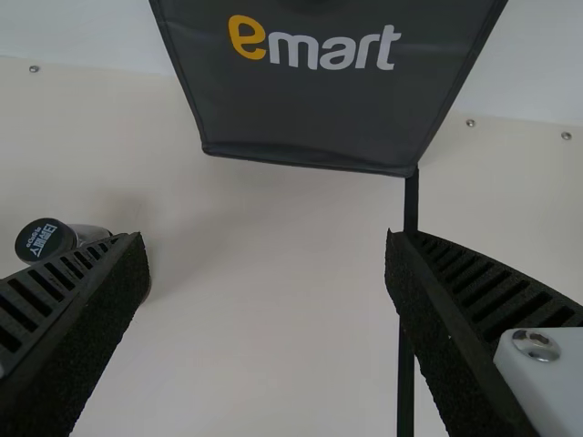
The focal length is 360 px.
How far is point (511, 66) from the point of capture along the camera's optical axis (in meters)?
0.456

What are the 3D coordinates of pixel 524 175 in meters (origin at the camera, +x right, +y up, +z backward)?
(0.324, 0.060, -0.496)

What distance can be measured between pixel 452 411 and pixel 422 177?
17.92 inches

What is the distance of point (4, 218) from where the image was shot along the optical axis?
46.3cm

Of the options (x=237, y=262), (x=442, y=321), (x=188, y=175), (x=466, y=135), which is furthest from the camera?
(x=466, y=135)

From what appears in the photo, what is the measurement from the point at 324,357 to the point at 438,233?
21.2 centimetres

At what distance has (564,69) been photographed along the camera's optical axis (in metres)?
0.450

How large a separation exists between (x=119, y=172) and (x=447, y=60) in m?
0.423

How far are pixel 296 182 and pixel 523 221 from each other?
30.3cm

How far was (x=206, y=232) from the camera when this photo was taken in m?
0.456

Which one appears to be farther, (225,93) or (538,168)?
(538,168)

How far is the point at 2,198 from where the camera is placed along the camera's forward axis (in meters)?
0.476

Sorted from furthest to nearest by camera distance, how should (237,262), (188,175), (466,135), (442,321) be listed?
(466,135) → (188,175) → (237,262) → (442,321)

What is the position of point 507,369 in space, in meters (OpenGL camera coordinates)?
(0.037, -0.026, -0.061)

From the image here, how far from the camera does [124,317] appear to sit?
0.099m

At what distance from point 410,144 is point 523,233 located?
193 millimetres

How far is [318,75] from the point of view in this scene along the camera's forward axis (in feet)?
1.100

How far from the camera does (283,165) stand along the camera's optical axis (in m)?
0.496

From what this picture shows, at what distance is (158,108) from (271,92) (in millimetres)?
249

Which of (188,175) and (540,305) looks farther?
(188,175)

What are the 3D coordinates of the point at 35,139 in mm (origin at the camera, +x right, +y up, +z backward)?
(-375, 114, -515)

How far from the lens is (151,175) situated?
0.490 m

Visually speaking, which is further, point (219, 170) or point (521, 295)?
point (219, 170)
